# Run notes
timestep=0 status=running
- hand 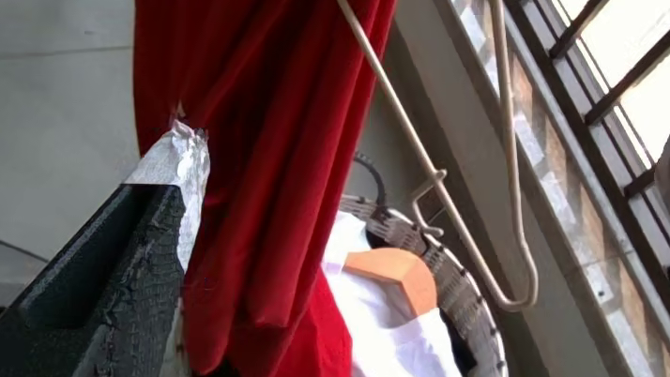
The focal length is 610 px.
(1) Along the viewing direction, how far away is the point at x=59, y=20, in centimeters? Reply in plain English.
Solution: The point at x=59, y=20 sits about 118.9 cm away.
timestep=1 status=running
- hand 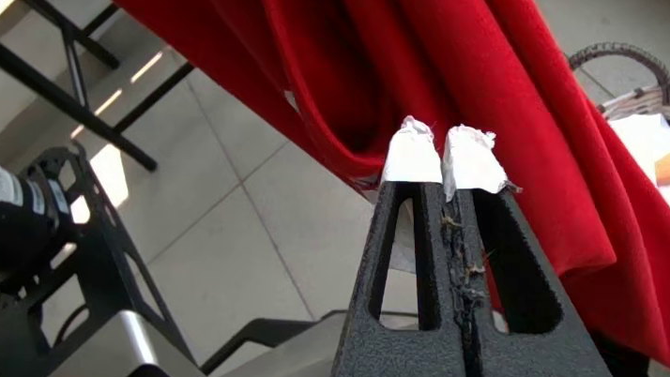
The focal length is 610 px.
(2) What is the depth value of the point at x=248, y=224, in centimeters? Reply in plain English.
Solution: 122.6 cm.
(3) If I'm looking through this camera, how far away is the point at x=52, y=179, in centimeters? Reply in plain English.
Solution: 59.3 cm.
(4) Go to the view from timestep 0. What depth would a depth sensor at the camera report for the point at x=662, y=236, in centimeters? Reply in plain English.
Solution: 80.5 cm.
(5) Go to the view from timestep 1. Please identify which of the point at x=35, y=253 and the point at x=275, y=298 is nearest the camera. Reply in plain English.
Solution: The point at x=35, y=253 is the nearer one.
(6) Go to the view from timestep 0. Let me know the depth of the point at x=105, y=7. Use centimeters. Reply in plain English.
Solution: The depth is 122.2 cm.
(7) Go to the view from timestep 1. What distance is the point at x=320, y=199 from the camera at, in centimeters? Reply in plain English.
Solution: Depth: 115.0 cm.
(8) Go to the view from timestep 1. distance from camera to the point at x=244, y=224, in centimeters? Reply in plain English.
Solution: It's roughly 123.2 cm from the lens.
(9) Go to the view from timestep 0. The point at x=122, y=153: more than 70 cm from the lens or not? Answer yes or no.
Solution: Yes.
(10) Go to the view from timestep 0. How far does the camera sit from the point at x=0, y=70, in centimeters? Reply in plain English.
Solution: Estimated at 111.5 cm.
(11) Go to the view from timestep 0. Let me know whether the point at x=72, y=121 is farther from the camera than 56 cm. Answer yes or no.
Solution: Yes.
